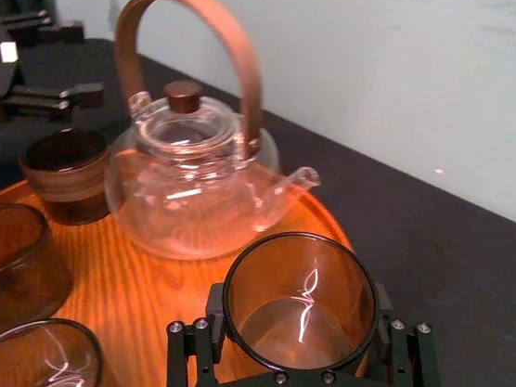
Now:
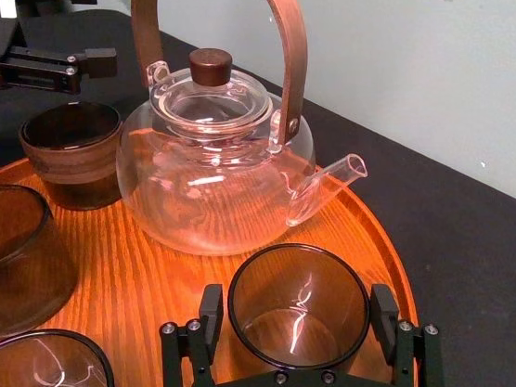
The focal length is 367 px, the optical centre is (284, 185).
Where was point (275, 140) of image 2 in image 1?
[239, 157]
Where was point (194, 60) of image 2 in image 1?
[168, 93]
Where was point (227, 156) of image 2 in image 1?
[203, 172]
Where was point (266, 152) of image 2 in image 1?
[233, 168]
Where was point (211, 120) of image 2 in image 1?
[186, 142]
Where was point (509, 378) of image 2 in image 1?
[448, 353]
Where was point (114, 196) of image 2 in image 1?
[104, 211]
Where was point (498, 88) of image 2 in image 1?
[444, 103]
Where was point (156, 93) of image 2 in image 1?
[138, 119]
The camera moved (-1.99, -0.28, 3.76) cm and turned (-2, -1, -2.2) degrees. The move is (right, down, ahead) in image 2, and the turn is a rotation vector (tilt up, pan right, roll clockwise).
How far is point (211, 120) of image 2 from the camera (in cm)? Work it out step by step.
Match in image 1: (186, 142)
Lens distortion: small
Corrected for the turn = (186, 142) rotated by (2, 1, 2.2) degrees = (194, 126)
Parallax in x = 194 − 211 = -17 px
Pixels from centre = 194 − 284 = -90 px
Depth = (focal length × move right − pixels from centre × move ahead) ÷ parallax = (367 × (-1.99) − (-90) × 3.76) ÷ (-17) = (-730.33 − (-338.4)) ÷ (-17) = -391.93 ÷ (-17) = 23.1 cm
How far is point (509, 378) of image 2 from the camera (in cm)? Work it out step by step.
Match in image 1: (448, 353)
Lens distortion: small
Corrected for the turn = (448, 353) rotated by (2, 1, 2.2) degrees = (447, 345)
Parallax in x = 447 − 509 = -62 px
Pixels from centre = 447 − 284 = 163 px
Depth = (focal length × move right − pixels from centre × move ahead) ÷ parallax = (367 × (-1.99) − 163 × 3.76) ÷ (-62) = (-730.33 − 612.88) ÷ (-62) = -1343.21 ÷ (-62) = 21.7 cm
